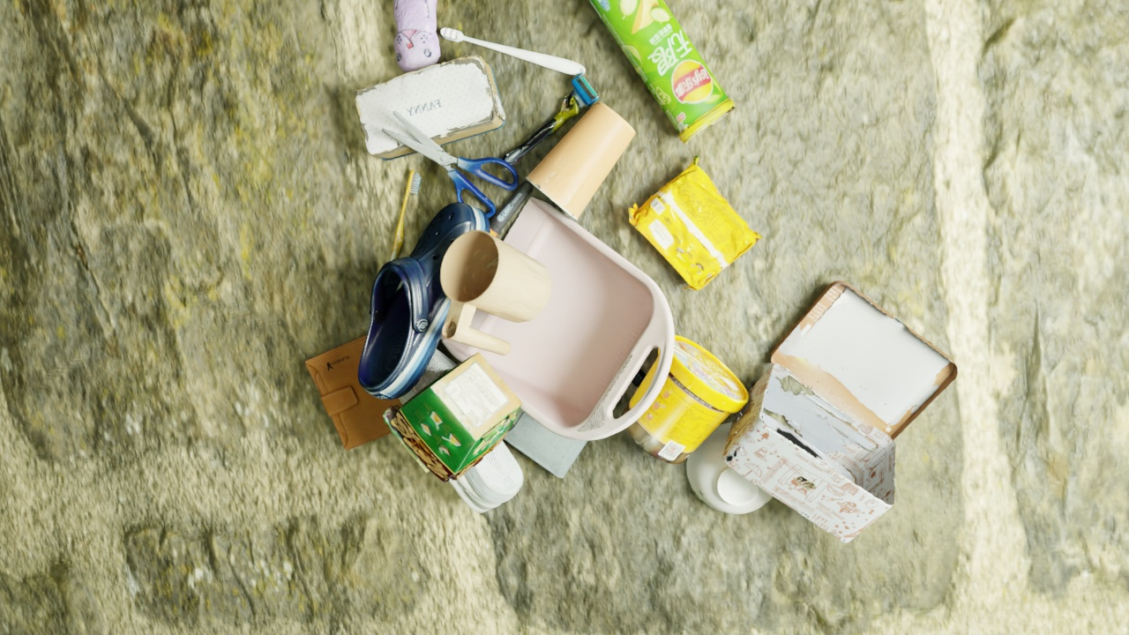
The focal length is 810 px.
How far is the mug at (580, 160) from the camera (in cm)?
94.4
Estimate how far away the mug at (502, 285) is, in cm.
91.2
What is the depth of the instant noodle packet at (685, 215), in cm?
95.1
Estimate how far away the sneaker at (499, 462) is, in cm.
101.8
